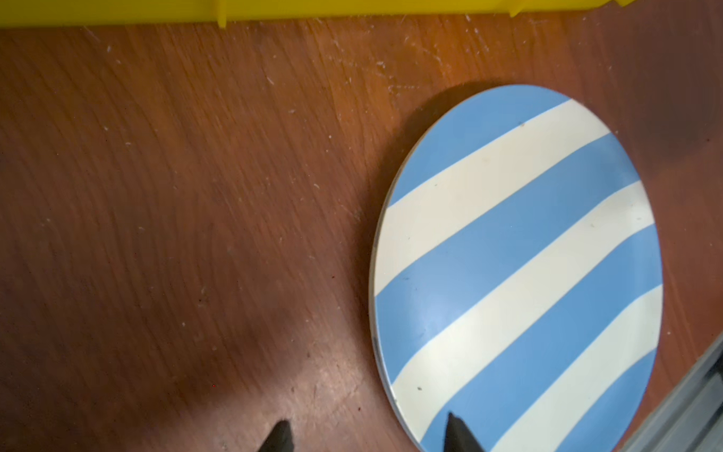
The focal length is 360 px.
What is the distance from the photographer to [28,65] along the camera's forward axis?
0.128 metres

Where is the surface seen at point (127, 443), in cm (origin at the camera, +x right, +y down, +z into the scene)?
(-8.5, 7.4, 13.1)

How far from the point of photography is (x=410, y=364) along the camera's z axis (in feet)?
0.541

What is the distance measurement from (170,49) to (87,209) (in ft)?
0.214

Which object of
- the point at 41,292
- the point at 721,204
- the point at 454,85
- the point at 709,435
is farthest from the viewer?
the point at 721,204

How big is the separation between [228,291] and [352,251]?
0.183 feet

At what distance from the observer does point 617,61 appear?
249 millimetres

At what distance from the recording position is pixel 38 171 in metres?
0.127

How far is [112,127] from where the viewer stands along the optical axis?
0.446 feet

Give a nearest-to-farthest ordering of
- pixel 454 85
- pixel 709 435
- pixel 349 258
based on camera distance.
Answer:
1. pixel 349 258
2. pixel 454 85
3. pixel 709 435

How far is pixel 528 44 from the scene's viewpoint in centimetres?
21.8

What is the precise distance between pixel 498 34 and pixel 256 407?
22.2 cm

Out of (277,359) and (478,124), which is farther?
(478,124)

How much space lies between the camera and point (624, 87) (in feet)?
0.821

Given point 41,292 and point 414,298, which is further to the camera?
point 414,298

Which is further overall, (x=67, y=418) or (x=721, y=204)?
(x=721, y=204)

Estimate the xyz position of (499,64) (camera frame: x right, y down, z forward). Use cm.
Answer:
(8.1, -8.7, 20.8)

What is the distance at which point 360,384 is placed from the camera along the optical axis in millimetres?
165

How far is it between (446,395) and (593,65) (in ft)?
0.730

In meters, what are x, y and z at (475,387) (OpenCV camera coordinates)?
(0.059, 0.078, 0.181)

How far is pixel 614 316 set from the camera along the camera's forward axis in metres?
0.221

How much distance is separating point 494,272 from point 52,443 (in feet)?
0.636

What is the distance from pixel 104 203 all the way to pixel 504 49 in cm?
21.3
